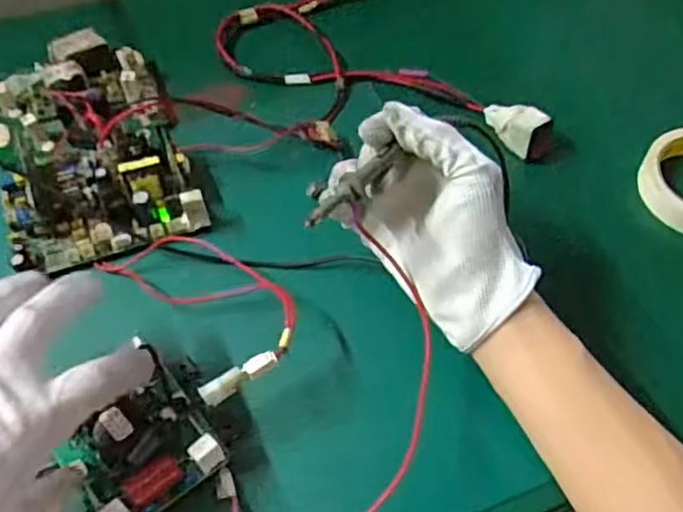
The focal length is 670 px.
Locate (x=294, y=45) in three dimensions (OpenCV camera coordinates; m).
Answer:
(-0.038, -0.182, 0.603)

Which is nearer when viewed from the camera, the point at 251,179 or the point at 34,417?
the point at 34,417

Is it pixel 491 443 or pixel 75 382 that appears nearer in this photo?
pixel 75 382

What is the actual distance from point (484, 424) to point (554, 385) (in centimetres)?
5.2

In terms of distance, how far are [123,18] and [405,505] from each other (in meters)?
0.491

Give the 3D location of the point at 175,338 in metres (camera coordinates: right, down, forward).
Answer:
(-0.100, 0.051, 0.426)

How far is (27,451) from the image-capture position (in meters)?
0.293

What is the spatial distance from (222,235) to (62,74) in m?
0.175

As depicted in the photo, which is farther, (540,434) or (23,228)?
(23,228)

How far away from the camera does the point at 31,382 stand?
306mm

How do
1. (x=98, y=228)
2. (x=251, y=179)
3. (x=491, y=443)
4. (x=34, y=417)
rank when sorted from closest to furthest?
(x=34, y=417) → (x=491, y=443) → (x=98, y=228) → (x=251, y=179)

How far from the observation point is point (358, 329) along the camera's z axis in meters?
0.425

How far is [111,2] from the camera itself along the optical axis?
624 mm

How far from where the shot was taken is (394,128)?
1.184 feet

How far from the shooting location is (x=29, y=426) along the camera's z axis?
0.962 ft

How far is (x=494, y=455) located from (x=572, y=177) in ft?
0.756

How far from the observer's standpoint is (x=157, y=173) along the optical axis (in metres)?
0.470

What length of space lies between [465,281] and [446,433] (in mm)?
90

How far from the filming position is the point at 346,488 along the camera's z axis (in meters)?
0.373

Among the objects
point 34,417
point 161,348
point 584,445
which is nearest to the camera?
point 34,417

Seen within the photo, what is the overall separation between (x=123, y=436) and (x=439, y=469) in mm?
172

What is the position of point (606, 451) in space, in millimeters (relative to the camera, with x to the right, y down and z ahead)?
(138, 102, 333)

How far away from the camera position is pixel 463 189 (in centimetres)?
35.4
